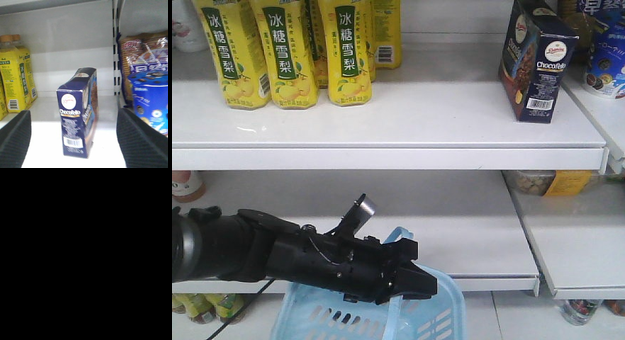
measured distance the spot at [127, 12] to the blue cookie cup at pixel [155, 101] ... 27.6cm.
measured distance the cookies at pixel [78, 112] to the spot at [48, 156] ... 10.7cm.
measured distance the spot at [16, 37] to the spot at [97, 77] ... 27.3cm.
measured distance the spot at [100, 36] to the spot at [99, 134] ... 28.7cm.
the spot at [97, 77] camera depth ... 55.0cm.
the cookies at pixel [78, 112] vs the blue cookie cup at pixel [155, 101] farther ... The blue cookie cup.
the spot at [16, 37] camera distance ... 49.9cm.
